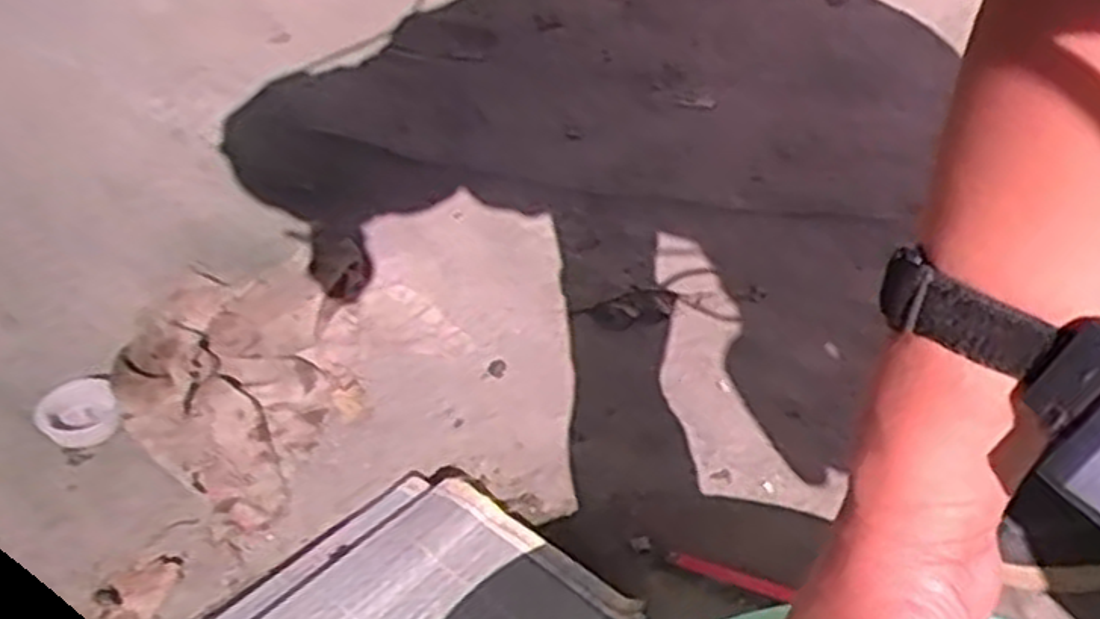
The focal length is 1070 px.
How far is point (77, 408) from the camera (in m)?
0.801
